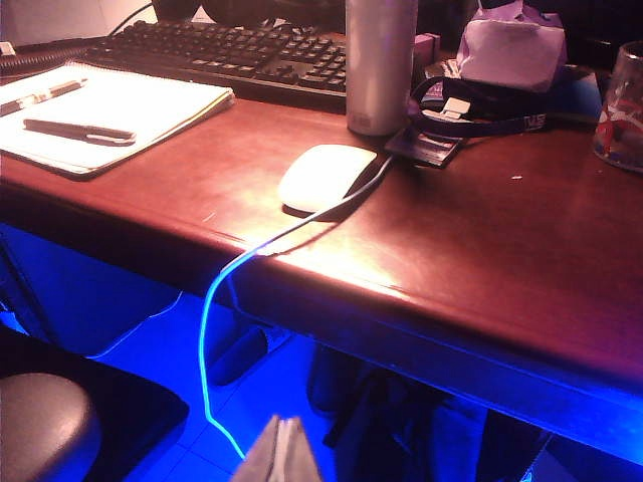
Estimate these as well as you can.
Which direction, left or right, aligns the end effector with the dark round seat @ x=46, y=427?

Left

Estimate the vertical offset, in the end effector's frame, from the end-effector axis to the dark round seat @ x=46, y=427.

Down by 17.1cm

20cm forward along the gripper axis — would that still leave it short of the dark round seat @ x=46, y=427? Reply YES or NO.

NO

